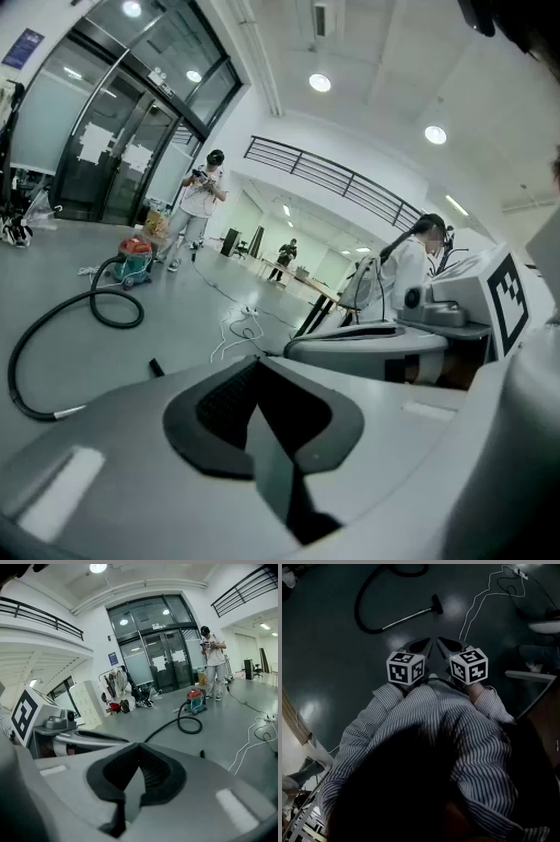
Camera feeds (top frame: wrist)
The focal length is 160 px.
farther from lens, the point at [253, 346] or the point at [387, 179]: the point at [387, 179]
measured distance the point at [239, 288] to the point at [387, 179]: 4.74 meters
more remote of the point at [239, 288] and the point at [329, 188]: the point at [329, 188]
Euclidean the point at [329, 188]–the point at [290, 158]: 1.40 meters
